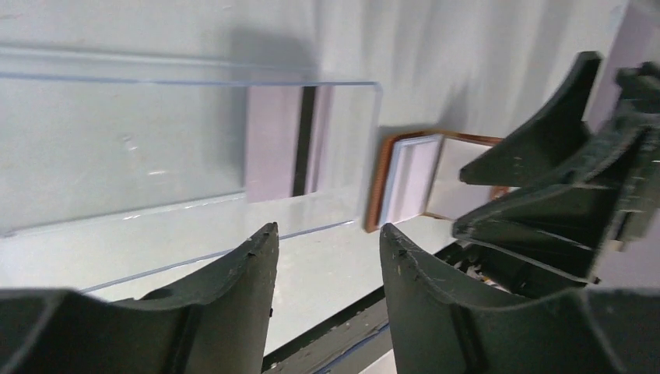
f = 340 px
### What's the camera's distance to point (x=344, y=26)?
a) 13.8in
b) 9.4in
b)

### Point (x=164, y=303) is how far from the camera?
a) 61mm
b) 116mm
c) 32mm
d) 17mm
a)

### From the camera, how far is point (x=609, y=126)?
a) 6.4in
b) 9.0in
a)

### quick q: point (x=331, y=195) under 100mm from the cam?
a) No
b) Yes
a)

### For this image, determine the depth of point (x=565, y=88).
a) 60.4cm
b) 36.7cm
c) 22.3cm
c)

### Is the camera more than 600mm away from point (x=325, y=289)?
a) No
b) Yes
a)

